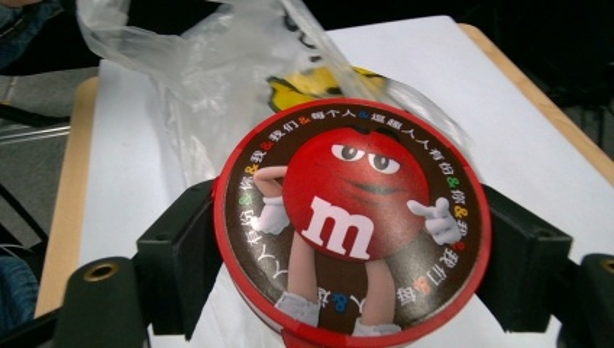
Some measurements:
How much distance separates the camera from the spot at pixel (202,332)?
1. 12 cm 2. 23 cm
2. 23 cm

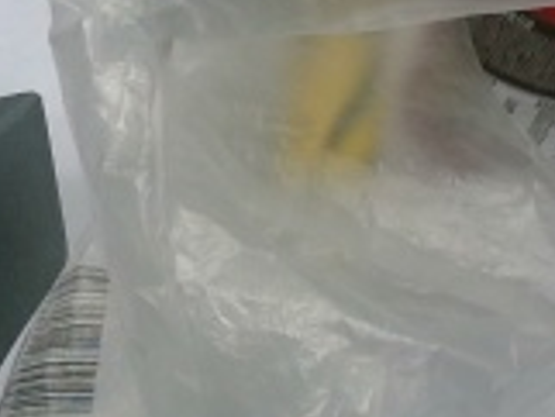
How much distance separates the camera from the spot at pixel (32,184)?
1. 4 cm 2. 18 cm 3. 37 cm 4. 9 cm
4. 9 cm

